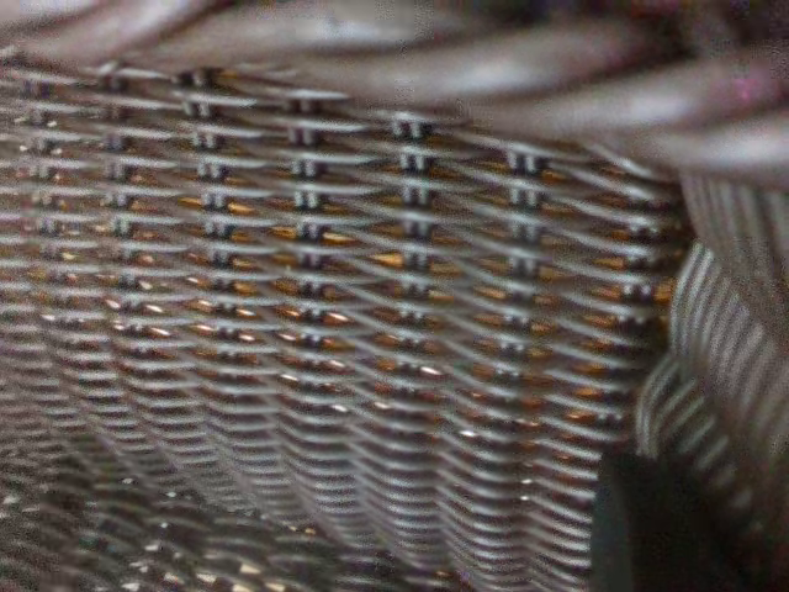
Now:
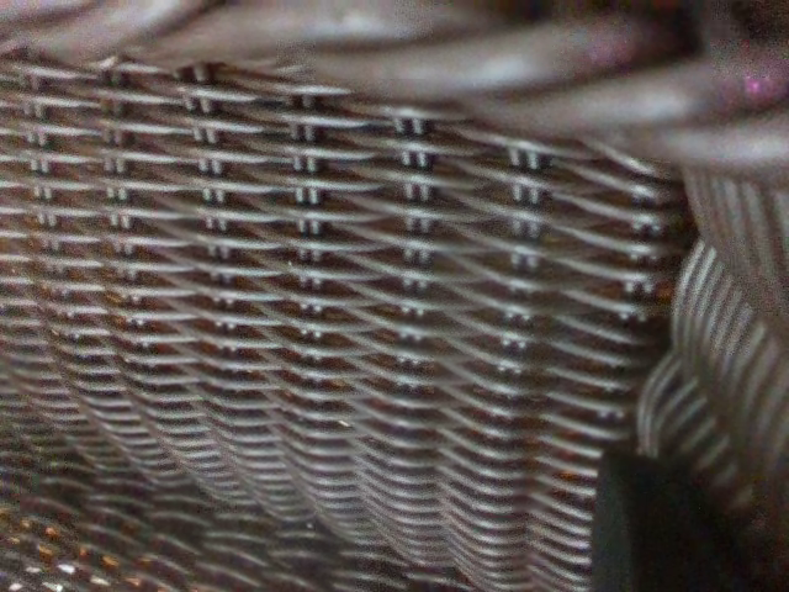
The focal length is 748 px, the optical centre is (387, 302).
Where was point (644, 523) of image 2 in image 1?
on the gripper
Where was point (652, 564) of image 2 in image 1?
on the gripper
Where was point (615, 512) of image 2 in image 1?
on the gripper
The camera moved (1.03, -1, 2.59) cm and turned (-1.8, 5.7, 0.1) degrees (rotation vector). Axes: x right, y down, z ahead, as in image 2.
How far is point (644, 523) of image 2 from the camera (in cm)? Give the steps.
Same point in image 1: it moves with the camera, so can't triangulate
Depth: about 9.8 cm
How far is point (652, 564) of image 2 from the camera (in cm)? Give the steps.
Same point in image 1: it moves with the camera, so can't triangulate
Depth: about 8.8 cm
